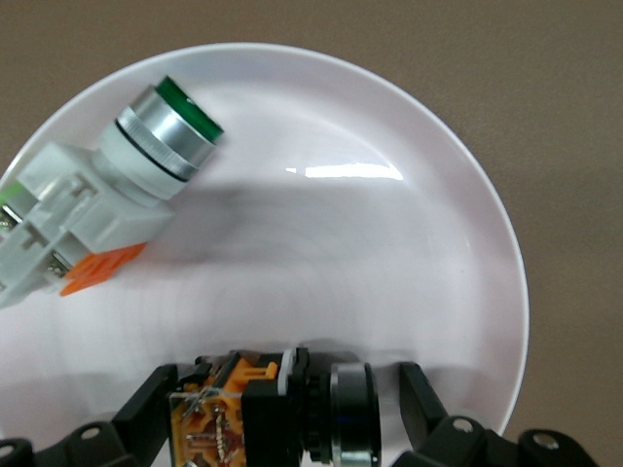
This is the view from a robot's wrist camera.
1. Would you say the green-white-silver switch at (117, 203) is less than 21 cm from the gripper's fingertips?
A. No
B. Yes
B. Yes
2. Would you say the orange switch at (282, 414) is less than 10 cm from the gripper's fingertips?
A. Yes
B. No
A. Yes
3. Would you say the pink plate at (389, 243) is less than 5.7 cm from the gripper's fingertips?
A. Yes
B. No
B. No
